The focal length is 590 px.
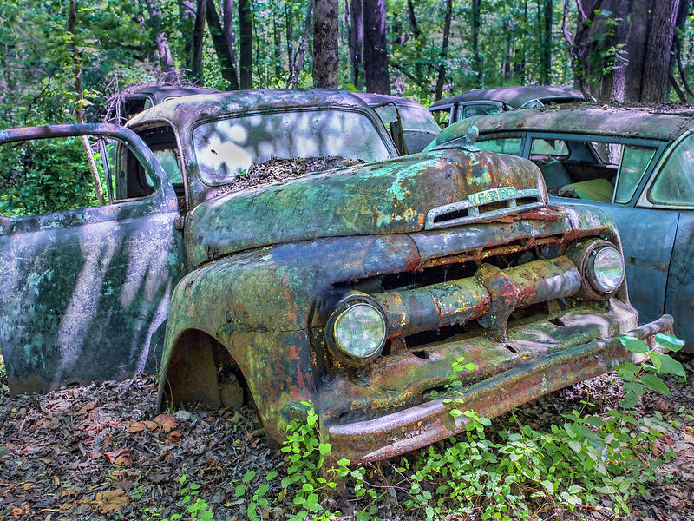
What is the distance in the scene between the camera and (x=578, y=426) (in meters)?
2.65

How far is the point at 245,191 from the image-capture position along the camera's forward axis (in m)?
3.29

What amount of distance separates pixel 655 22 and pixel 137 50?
442 inches

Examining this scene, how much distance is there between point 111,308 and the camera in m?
3.48

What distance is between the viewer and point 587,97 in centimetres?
892

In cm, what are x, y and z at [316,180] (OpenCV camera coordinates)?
(-16, -41, 304)

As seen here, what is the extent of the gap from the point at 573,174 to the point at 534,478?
3.87 metres

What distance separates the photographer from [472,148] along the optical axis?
2959mm

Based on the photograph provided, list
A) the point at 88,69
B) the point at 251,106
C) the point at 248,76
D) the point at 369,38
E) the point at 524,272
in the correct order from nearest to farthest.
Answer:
the point at 524,272, the point at 251,106, the point at 88,69, the point at 369,38, the point at 248,76

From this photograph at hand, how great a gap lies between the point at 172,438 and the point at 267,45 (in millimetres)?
29736

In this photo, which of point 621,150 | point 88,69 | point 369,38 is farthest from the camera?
point 369,38

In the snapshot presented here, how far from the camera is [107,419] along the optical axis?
337cm

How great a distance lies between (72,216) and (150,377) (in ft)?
3.52

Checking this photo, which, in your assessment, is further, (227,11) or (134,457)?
(227,11)

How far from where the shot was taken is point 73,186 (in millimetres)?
7096

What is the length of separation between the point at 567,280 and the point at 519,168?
622mm

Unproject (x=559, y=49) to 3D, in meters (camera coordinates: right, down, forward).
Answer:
(6.42, -6.34, 17.90)

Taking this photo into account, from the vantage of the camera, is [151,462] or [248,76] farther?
[248,76]

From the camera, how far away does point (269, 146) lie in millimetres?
3771

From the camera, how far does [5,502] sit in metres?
2.72

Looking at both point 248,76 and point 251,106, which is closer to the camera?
point 251,106

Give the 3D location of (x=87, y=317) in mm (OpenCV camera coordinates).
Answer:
(-1526, 334, 3465)

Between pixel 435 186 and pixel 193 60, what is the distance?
1470 centimetres
